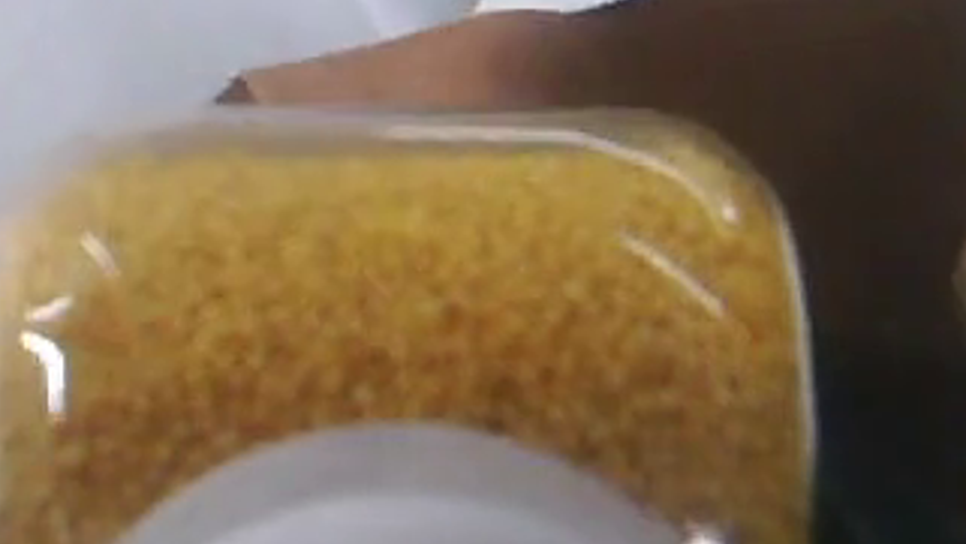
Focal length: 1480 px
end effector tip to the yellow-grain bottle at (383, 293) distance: 1.4 in
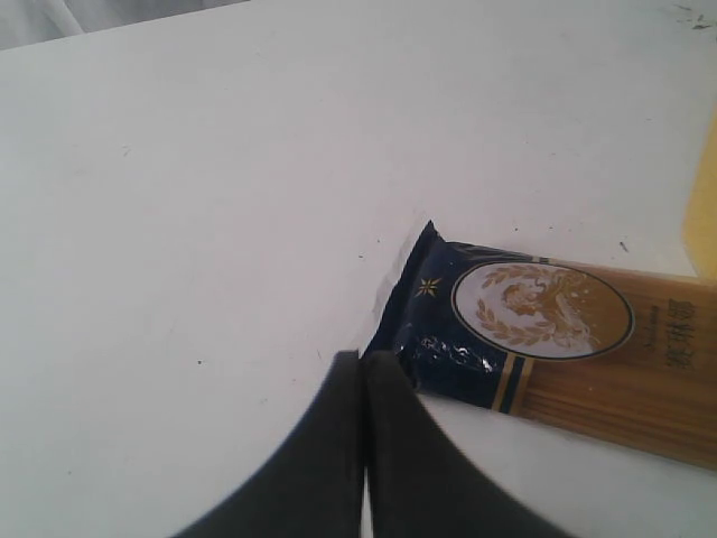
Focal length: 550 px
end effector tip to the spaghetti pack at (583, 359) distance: 5.2 in
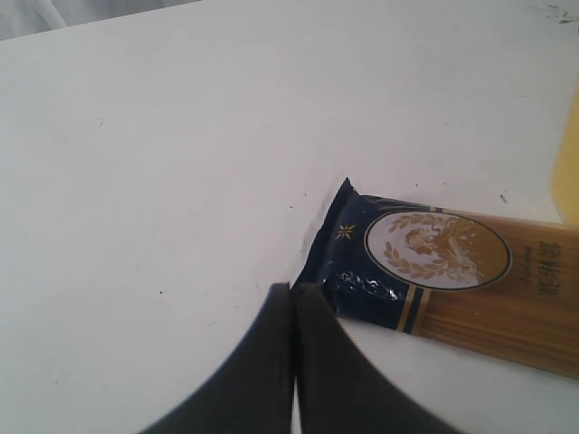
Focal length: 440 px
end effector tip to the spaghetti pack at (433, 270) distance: 5.1 in
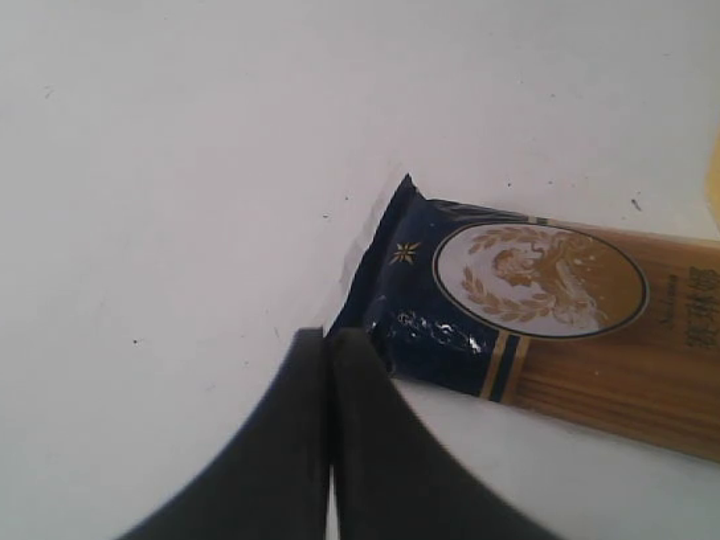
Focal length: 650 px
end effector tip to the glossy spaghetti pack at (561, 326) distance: 5.1 in
